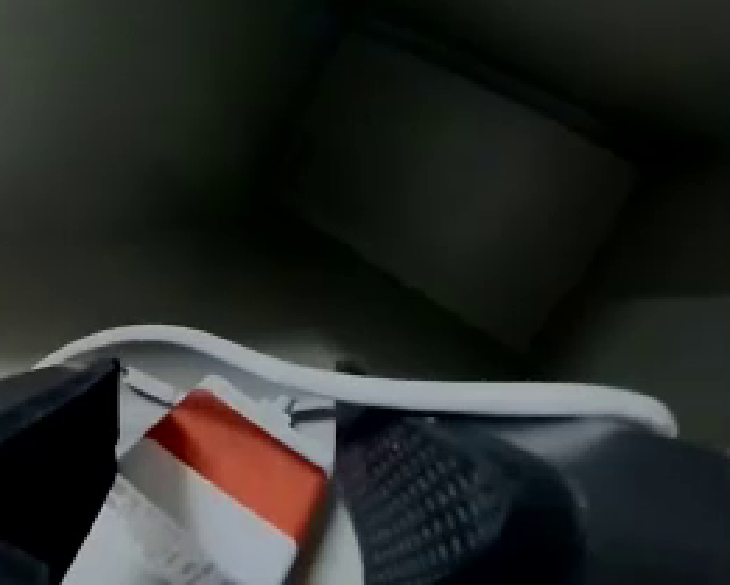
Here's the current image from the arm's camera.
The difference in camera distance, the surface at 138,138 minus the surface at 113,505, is 3.5 in.
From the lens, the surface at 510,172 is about 14.1 in away.
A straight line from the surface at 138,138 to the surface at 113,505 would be 7.0 in long.
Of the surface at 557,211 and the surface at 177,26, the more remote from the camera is the surface at 557,211.
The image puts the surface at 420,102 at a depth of 14.0 in.
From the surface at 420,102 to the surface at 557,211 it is 5.9 in.
